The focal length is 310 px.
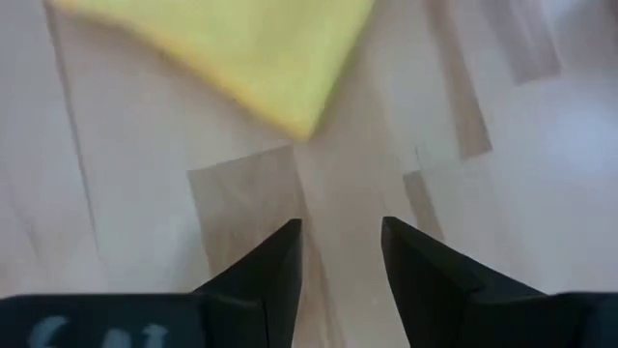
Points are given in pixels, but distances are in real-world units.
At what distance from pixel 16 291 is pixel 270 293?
0.427ft

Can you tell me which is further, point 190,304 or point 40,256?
point 40,256

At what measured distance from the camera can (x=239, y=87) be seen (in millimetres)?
133

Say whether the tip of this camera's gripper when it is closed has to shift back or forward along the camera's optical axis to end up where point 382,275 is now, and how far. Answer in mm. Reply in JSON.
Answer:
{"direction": "forward", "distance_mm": 26}

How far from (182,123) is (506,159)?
147 millimetres

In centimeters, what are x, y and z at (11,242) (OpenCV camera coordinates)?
(-12.3, 2.6, 12.6)

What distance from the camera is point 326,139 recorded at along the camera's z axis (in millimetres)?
138

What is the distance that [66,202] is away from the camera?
0.423 feet

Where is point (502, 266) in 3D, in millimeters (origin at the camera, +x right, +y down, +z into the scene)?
(86, 40, 139)

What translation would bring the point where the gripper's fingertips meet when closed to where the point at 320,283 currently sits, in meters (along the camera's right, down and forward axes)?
(-0.007, 0.026, 0.024)

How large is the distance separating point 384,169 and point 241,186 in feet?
0.206

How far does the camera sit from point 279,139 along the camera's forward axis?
0.137 metres

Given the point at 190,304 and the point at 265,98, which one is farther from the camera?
the point at 265,98

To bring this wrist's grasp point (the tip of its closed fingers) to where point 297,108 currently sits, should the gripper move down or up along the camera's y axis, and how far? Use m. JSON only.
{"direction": "up", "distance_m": 0.048}

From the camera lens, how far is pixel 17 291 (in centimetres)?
12.5

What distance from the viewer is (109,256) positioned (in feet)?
0.421

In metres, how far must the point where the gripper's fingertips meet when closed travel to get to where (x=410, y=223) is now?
0.044

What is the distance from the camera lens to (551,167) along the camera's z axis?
0.473ft

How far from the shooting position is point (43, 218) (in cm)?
12.8

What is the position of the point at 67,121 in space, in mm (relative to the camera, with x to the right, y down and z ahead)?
(-104, -24, 132)

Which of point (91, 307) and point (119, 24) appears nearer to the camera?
point (91, 307)

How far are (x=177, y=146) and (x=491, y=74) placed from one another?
0.147 m

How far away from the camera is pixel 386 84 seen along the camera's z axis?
0.466ft

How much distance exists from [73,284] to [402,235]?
13.2 centimetres

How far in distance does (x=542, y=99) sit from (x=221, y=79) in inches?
5.84
